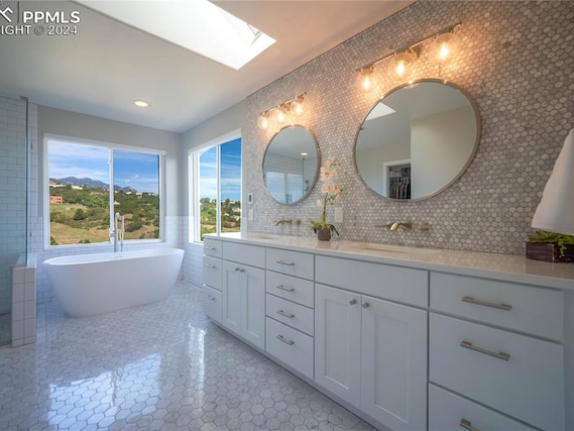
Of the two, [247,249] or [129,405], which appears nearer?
[129,405]

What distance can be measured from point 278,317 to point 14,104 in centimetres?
389

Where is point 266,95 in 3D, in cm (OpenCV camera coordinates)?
(-23, -136, 287)

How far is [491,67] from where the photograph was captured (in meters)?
1.46

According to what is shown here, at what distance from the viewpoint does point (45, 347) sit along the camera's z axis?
2172 mm

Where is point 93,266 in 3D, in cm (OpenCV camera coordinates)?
(-216, 57, 275)

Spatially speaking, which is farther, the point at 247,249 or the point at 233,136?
the point at 233,136

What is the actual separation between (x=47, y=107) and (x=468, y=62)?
4.68m

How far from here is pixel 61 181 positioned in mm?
3501

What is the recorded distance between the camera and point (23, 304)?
221 centimetres

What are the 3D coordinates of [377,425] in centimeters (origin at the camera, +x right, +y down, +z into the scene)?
(49, 114, 140)

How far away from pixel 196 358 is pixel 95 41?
9.03 ft

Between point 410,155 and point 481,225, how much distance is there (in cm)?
61

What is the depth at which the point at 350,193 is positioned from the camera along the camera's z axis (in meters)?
2.11

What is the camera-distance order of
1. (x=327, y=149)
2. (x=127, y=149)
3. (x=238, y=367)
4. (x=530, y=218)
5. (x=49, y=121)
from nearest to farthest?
(x=530, y=218) < (x=238, y=367) < (x=327, y=149) < (x=49, y=121) < (x=127, y=149)

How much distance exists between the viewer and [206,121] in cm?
396

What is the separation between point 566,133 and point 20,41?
376 centimetres

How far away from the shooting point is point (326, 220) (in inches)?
88.7

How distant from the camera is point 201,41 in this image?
7.27 feet

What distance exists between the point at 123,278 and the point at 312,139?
2703 mm

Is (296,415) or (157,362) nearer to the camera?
(296,415)

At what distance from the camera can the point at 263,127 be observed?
2.86 metres

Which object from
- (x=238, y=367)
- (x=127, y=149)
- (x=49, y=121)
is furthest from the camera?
(x=127, y=149)
